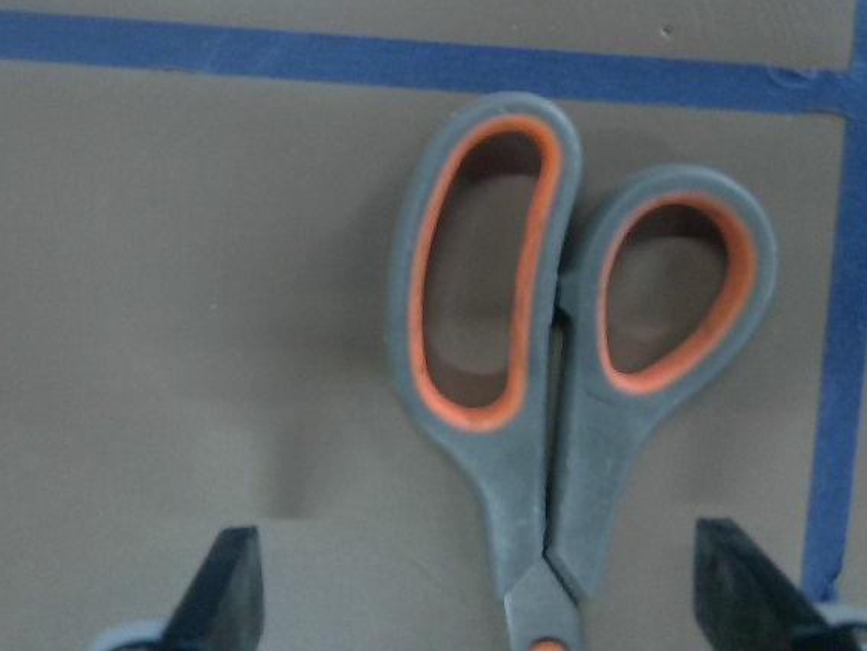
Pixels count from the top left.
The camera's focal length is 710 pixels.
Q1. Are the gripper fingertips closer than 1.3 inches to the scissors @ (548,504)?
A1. yes

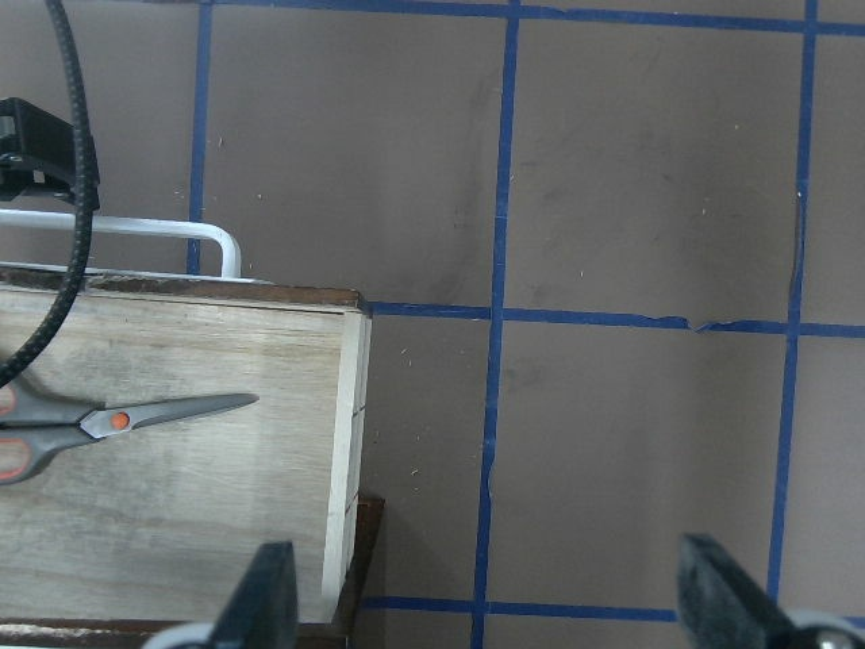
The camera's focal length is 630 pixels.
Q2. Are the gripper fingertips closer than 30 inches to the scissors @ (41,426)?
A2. yes

